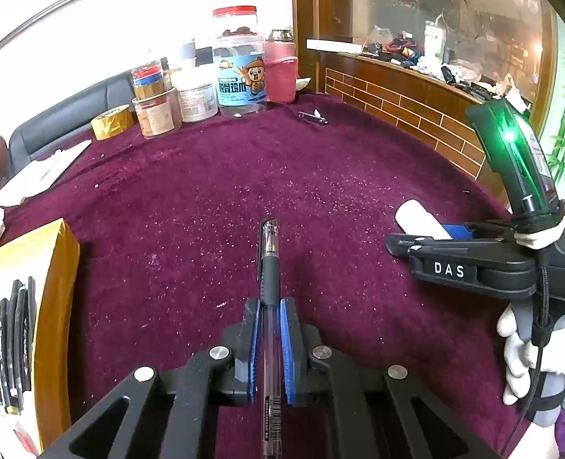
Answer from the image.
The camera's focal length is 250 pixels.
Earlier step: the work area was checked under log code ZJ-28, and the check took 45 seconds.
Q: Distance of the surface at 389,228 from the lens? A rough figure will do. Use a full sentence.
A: The surface at 389,228 appears at a camera distance of 228 mm.
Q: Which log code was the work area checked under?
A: The work area was checked under log code ZJ-28.
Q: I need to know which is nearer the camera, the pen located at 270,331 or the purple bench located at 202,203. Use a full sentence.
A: Of the pen located at 270,331 and the purple bench located at 202,203, the camera is closer to the pen.
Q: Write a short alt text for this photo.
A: Two black robot grippers work over a table covered in dark purple cloth, with a pen between the jaws of the nearer one.
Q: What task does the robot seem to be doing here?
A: Picking up or handling a pen
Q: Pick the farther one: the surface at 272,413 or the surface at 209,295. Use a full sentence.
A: Between the surface at 209,295 and the surface at 272,413, the one that lies farther from the camera is the surface at 209,295.
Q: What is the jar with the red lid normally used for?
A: It is normally used for storing things, such as snacks or small items.
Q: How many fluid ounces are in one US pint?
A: 16 fluid ounces
